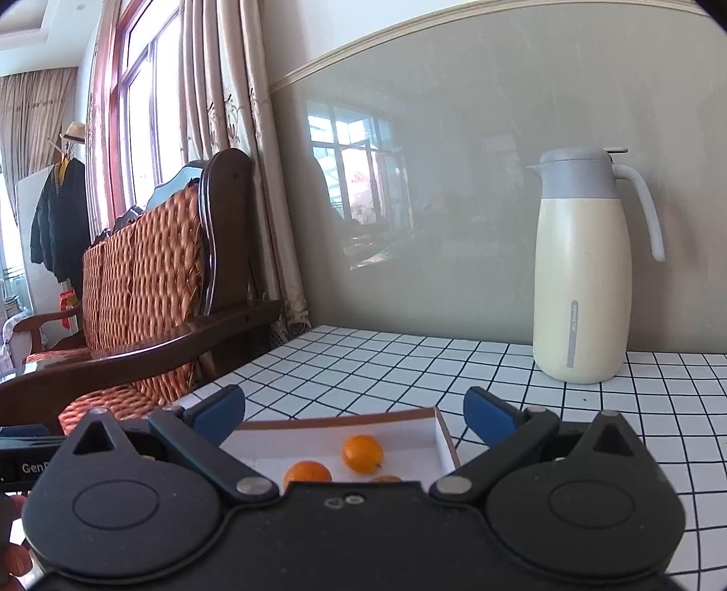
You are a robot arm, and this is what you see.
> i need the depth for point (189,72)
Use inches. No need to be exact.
The depth is 26 inches.
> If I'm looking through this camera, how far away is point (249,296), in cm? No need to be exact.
The camera is 70 centimeters from point (249,296).
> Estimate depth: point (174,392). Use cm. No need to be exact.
The depth is 69 centimeters.
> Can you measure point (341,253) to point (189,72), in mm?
Close to 668 millimeters.
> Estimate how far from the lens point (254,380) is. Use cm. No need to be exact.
About 49 centimeters.
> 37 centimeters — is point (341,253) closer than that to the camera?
No.
